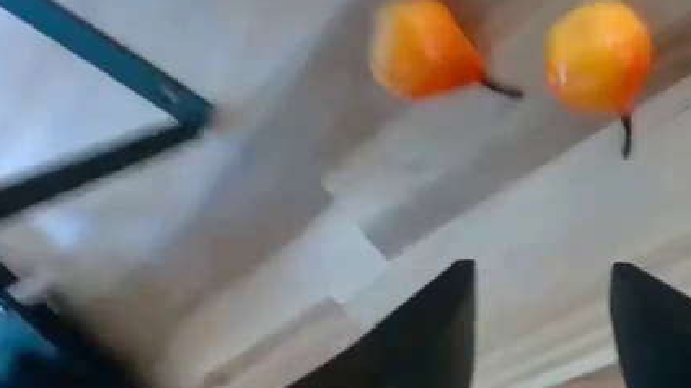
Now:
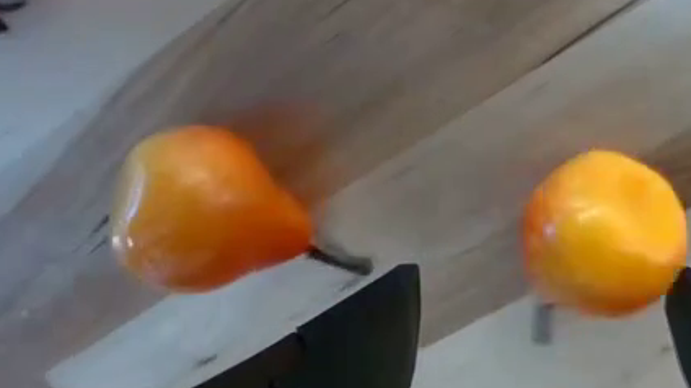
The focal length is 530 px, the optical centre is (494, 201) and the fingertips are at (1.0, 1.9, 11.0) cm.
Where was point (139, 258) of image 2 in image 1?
[389, 78]
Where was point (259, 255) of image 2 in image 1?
[455, 81]
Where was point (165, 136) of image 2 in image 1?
[397, 4]
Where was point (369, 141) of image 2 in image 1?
[522, 1]
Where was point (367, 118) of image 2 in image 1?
out of view
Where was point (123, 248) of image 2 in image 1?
[378, 73]
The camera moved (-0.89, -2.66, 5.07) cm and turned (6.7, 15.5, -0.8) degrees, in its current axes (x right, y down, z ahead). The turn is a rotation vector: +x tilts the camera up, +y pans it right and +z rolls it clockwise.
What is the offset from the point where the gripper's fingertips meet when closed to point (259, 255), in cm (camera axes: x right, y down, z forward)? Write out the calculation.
Same point in image 1: (455, 81)
Lens distortion: small
Without the rotation = (455, 81) rotated by (-6.7, -15.5, 0.8) degrees = (308, 139)
Parallax in y = 139 - 255 = -116 px
Pixels from centre = 139 - 201 = -62 px
Depth = (focal length * move down - pixels from centre * move ahead) / parallax = (530 * (-2.66) - (-62) * 5.07) / (-116) = (-1409.8 - (-314.34)) / (-116) = -1095.46 / (-116) = 9.4 cm
Right of the camera = (x - centre x) * depth / focal length = (259 - 494) * 9.4 / 530 = -4.2 cm
Down from the camera = (y - centre y) * depth / focal length = (255 - 201) * 9.4 / 530 = 1.0 cm
Offset = (right, down, depth) - fingertips = (-4.2, 1.0, 9.4) - (1.0, 1.9, 11.0) = (-5.2, -0.9, -1.6) cm
Would closing now pinch that exact spot? no
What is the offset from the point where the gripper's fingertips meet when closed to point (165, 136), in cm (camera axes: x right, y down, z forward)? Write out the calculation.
Same point in image 1: (397, 4)
Lens distortion: small
Without the rotation = (397, 4) rotated by (-6.7, -15.5, 0.8) degrees = (246, 56)
Parallax in x = 246 - 165 = 81 px
Pixels from centre = 246 - 494 = -248 px
Depth = (focal length * move right - pixels from centre * move ahead) / parallax = (530 * (-0.89) - (-248) * 5.07) / 81 = (-471.7 - (-1257.36)) / 81 = 785.66 / 81 = 9.7 cm
Right of the camera = (x - centre x) * depth / focal length = (165 - 494) * 9.7 / 530 = -6.0 cm
Down from the camera = (y - centre y) * depth / focal length = (136 - 201) * 9.7 / 530 = -1.2 cm
Offset = (right, down, depth) - fingertips = (-6.0, -1.2, 9.7) - (1.0, 1.9, 11.0) = (-7.0, -3.1, -1.3) cm
Would closing now pinch that exact spot? no
